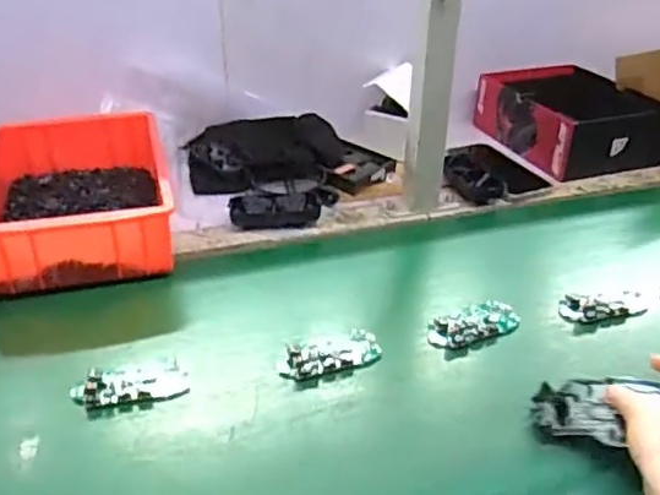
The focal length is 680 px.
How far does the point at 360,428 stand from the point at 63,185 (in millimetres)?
525

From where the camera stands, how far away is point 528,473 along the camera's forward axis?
54.3 cm

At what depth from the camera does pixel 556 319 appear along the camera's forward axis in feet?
2.348

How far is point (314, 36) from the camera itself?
3.279 feet

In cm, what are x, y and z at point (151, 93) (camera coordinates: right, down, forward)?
(-25.7, -22.1, 98.0)

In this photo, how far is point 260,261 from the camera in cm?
78.3

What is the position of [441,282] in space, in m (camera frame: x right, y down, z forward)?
(0.129, 0.040, 0.784)

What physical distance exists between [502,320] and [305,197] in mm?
291

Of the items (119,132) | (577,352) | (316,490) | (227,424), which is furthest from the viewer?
(119,132)

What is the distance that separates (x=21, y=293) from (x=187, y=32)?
0.440 meters

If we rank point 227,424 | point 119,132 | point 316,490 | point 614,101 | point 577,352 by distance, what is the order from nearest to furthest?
point 316,490, point 227,424, point 577,352, point 119,132, point 614,101

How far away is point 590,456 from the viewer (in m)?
0.548

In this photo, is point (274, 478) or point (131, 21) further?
point (131, 21)

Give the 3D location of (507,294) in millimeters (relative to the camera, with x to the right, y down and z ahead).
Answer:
(199, 53, 762)

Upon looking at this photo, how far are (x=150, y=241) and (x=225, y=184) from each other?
232 millimetres

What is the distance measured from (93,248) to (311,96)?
455 mm

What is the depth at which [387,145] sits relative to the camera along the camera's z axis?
99.8cm

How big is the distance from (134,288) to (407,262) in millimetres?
314

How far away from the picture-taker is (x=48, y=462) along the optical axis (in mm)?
543

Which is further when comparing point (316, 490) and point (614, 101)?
point (614, 101)

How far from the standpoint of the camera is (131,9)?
93.9 cm

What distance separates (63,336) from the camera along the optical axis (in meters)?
0.672

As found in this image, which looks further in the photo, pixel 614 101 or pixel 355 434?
pixel 614 101
